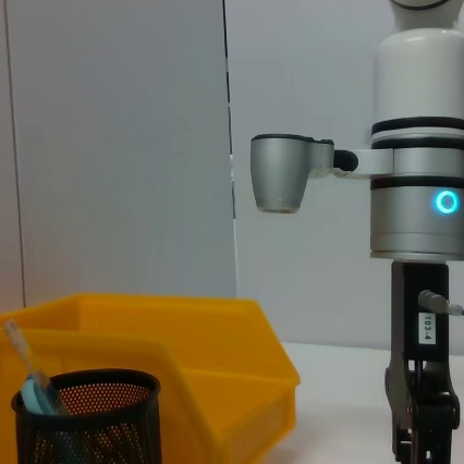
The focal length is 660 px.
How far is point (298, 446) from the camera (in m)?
0.543
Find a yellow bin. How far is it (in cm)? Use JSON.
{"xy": [222, 366], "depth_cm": 54.1}
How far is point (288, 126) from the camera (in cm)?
86.9
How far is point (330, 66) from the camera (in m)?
0.843
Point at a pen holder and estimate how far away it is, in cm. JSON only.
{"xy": [110, 426], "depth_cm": 34.1}
